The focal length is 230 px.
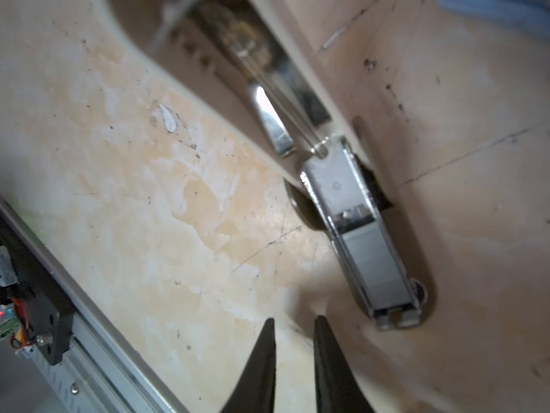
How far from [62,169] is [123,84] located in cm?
9.7

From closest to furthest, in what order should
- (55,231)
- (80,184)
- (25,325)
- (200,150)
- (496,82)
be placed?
(496,82) → (200,150) → (80,184) → (55,231) → (25,325)

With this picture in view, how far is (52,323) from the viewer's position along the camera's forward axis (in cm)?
21.8

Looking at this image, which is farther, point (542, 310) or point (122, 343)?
point (122, 343)

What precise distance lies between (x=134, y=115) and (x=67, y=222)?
0.118 metres

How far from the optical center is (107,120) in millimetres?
151

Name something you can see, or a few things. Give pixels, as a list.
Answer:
- silver channel (337, 186)

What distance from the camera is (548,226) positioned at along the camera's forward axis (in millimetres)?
60

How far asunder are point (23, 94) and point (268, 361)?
263 millimetres

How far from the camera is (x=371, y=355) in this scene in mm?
92

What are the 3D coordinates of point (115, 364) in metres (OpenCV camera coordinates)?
(-0.125, 0.117, 0.196)

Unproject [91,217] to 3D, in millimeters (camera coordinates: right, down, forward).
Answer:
(-131, 7, 178)

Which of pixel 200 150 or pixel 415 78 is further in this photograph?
pixel 200 150

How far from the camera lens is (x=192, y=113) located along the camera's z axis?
11.7 cm

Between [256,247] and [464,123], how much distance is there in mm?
91

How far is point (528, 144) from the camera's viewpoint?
0.059 meters

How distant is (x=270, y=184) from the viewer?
102 mm

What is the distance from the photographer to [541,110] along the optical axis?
5.7cm
